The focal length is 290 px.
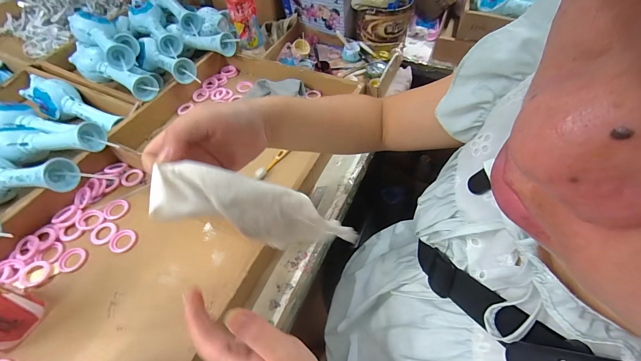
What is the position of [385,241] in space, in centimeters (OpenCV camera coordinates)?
(11.7, 11.0, 52.4)

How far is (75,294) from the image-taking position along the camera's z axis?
40.2 cm

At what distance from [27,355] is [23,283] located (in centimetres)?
10.0

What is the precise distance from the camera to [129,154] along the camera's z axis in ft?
1.64

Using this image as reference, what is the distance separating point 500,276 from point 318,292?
0.45 m

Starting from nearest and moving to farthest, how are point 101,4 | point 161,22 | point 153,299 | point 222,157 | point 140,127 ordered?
point 222,157 < point 153,299 < point 140,127 < point 161,22 < point 101,4

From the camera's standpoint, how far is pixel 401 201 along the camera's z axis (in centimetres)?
107.3

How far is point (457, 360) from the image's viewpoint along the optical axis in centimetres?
23.6

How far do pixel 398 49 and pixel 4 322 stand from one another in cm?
79.0

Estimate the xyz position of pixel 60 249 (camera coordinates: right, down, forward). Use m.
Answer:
(-0.397, 0.105, 0.441)

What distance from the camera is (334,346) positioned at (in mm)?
473

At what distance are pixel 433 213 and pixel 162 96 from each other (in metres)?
0.56

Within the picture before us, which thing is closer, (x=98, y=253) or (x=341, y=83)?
(x=98, y=253)

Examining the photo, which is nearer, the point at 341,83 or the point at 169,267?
the point at 169,267

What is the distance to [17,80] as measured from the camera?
2.094ft

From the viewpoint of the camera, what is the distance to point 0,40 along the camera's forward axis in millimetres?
794

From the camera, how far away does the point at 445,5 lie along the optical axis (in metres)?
0.77

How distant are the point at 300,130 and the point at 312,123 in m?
0.02

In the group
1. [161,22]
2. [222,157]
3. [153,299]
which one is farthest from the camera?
[161,22]

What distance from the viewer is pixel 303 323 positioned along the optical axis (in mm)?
601

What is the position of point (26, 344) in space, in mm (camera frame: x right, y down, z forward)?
(-372, 208, 366)

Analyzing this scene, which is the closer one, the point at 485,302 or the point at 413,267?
the point at 485,302

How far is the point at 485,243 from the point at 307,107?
224 mm
